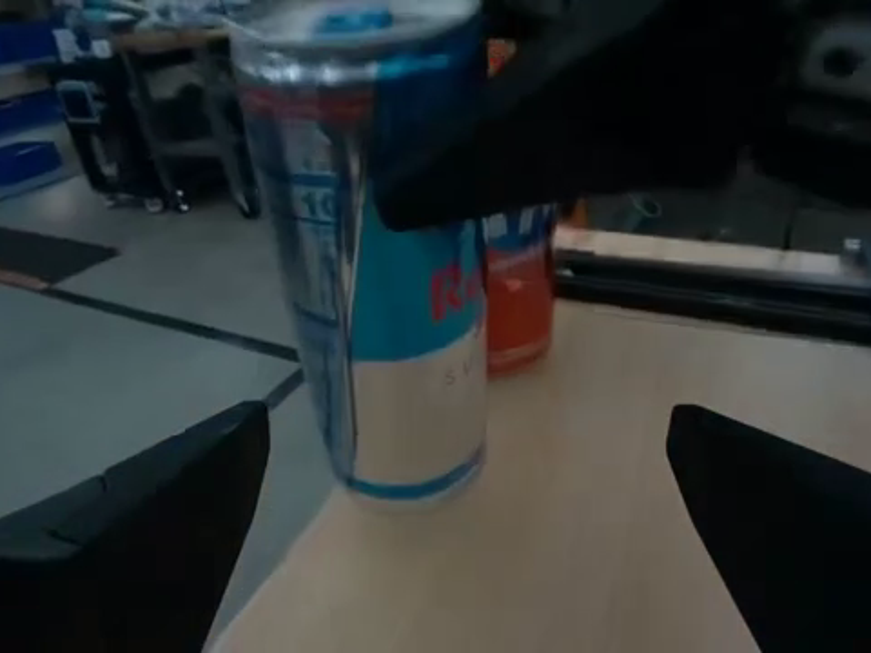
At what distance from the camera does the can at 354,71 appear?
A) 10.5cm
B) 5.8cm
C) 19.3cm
A)
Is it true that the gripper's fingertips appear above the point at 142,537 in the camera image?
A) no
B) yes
B)
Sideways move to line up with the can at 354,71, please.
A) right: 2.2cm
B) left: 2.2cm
B)
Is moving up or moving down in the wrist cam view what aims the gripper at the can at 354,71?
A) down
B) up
B)
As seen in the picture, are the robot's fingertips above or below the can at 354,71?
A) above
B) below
B)
